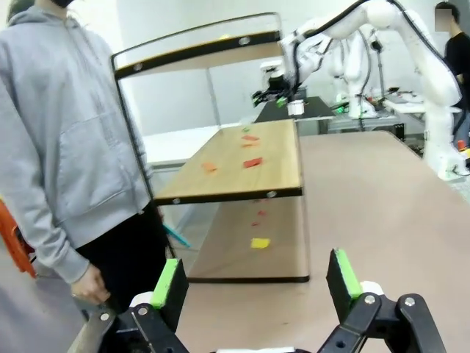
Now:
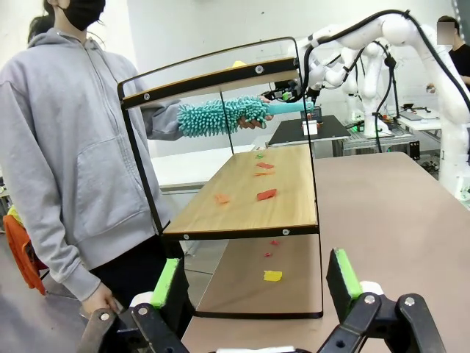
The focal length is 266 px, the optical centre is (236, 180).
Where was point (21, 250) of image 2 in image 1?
[11, 234]
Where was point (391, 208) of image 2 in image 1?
[374, 182]
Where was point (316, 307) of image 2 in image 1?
[303, 272]
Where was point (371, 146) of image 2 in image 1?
[356, 127]
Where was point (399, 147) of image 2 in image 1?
[383, 128]
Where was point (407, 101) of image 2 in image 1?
[393, 84]
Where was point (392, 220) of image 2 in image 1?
[375, 193]
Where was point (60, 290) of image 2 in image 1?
[50, 273]
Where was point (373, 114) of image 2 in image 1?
[358, 95]
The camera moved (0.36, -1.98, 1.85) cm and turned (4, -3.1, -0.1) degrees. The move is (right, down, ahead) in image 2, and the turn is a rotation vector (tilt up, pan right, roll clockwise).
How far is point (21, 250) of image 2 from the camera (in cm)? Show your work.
Match in image 1: (11, 234)
Lens distortion: too large to triangulate
Depth by eye ≈ 155.7 cm
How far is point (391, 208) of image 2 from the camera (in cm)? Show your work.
Match in image 1: (374, 182)
Lens distortion: too large to triangulate
Depth by eye ≈ 57.3 cm
